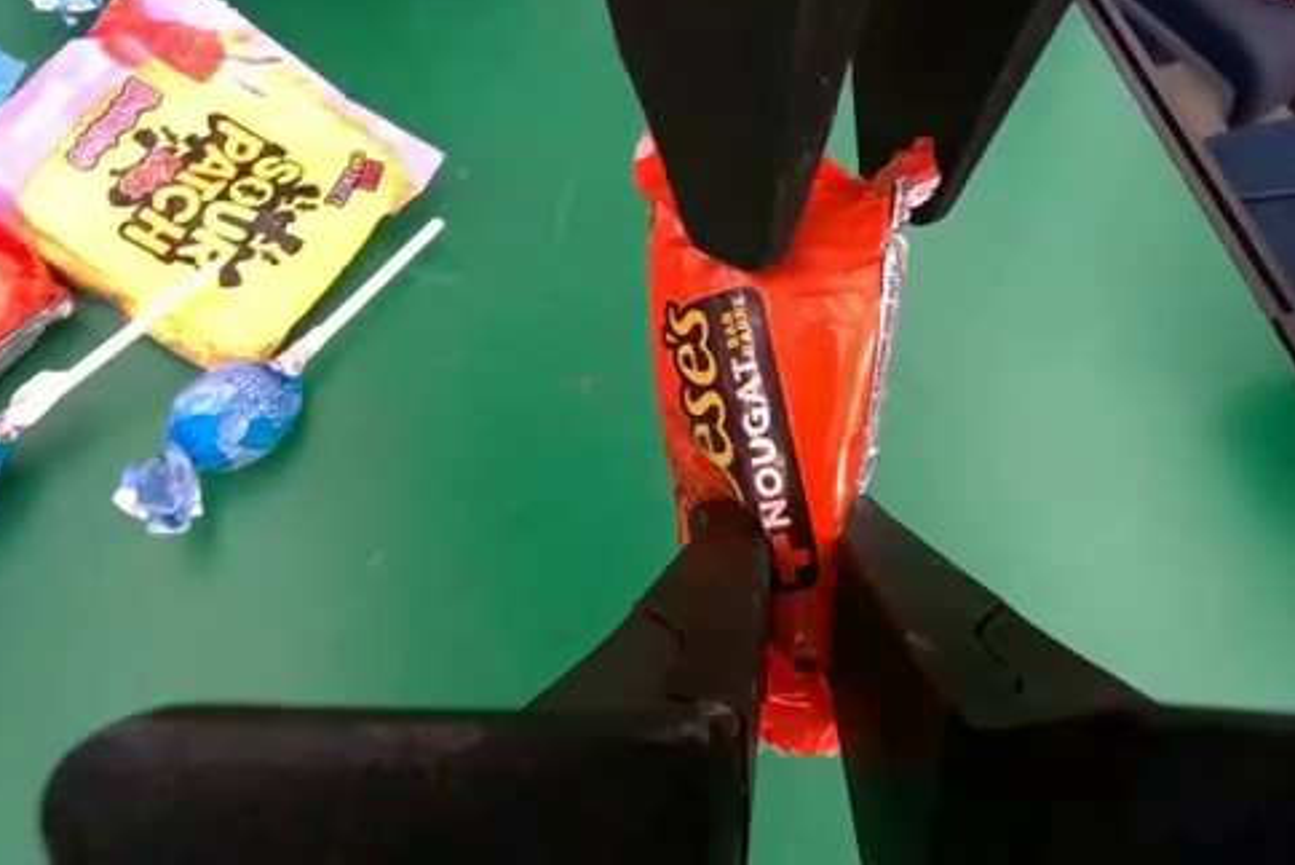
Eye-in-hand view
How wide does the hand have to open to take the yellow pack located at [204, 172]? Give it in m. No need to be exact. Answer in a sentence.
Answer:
The real width of the yellow pack located at [204, 172] is roughly 0.06 m.
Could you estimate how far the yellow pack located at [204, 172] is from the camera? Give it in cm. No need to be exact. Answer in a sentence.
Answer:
Looking through the camera, the yellow pack located at [204, 172] is about 19 cm away.
